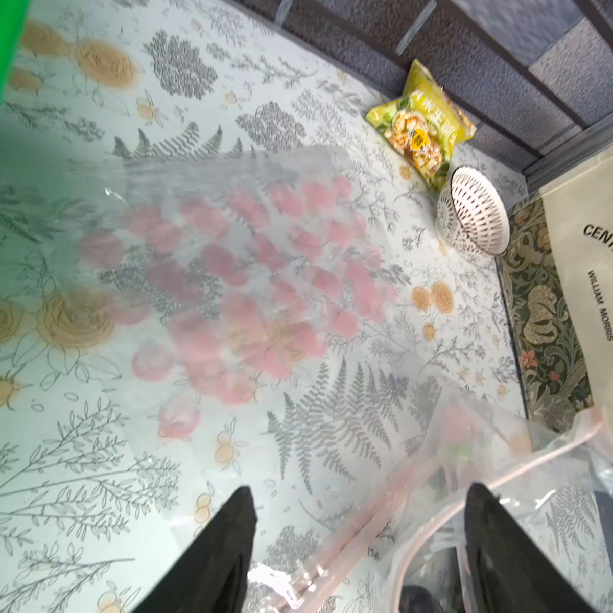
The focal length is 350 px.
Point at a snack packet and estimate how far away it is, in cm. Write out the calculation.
Pixel: (420, 122)
Edge pixels: (398, 152), (451, 101)
Apparent span = √((451 - 398)² + (152 - 101)²) = 74 px
Real span ≈ 9.2 cm
Depth = focal length × real span / apparent span = 350 × 9.2 / 74 = 43.5 cm
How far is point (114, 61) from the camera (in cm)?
27.6
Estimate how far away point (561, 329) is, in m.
0.453
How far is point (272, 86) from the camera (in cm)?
36.4
